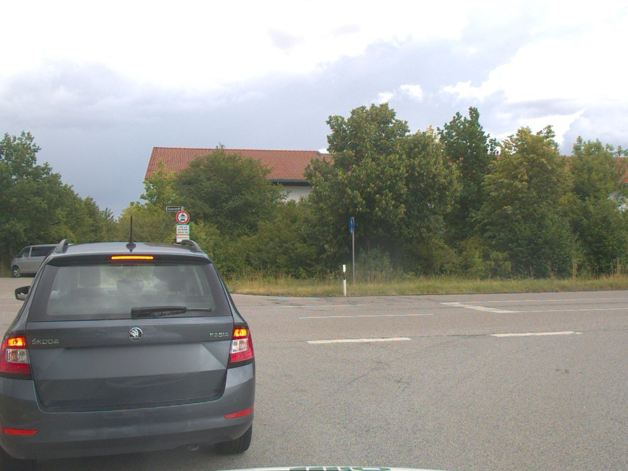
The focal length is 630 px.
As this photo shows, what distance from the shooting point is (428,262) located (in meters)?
34.0

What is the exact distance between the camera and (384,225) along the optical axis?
30693mm

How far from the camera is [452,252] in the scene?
113ft

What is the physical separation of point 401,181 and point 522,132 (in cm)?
856

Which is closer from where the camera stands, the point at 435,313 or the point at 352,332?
the point at 352,332

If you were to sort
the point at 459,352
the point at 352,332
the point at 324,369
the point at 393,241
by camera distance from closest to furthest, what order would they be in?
1. the point at 324,369
2. the point at 459,352
3. the point at 352,332
4. the point at 393,241

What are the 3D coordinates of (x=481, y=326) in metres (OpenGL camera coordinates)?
(3.01, -1.55, -11.44)

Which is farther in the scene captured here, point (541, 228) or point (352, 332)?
point (541, 228)

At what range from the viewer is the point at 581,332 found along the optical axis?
10.4 metres

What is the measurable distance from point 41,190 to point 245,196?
51.3ft

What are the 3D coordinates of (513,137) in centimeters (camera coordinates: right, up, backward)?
(1026, 482, -3273)

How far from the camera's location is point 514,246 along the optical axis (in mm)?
30692

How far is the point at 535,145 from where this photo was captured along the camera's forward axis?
106ft

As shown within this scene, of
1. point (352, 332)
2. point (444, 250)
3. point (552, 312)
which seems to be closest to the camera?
point (352, 332)

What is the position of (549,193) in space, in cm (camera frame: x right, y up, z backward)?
(1209, 206, -3272)

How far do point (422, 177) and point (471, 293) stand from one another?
9.27 m

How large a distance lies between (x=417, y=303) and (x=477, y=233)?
18.6m

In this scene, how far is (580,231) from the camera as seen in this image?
32.7m

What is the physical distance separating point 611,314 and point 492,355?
20.4 ft

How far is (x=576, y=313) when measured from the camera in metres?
13.8

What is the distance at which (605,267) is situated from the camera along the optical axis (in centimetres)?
3108

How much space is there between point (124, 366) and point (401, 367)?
15.3 ft

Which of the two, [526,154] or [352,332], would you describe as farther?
[526,154]
